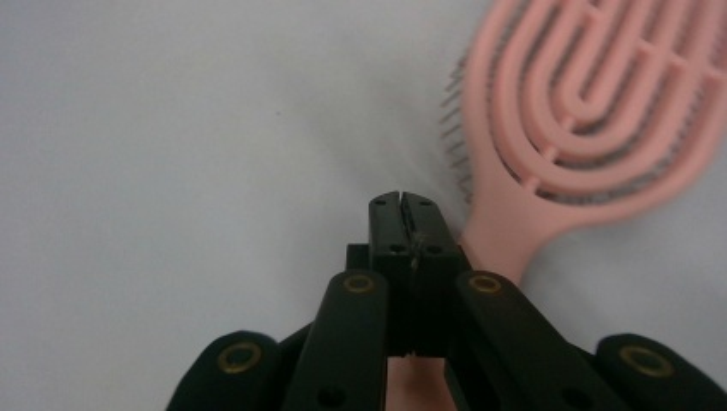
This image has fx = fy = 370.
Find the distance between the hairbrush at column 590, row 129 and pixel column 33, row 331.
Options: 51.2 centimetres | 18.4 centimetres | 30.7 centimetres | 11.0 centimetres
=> 18.4 centimetres
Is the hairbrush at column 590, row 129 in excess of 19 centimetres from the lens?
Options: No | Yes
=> No
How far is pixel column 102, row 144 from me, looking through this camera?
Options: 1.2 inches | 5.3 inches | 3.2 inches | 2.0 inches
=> 5.3 inches
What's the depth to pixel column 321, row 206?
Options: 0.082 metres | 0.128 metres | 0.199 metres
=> 0.128 metres
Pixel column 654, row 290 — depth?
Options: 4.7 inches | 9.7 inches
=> 4.7 inches
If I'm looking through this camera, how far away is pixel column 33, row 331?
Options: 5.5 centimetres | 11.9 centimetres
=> 11.9 centimetres
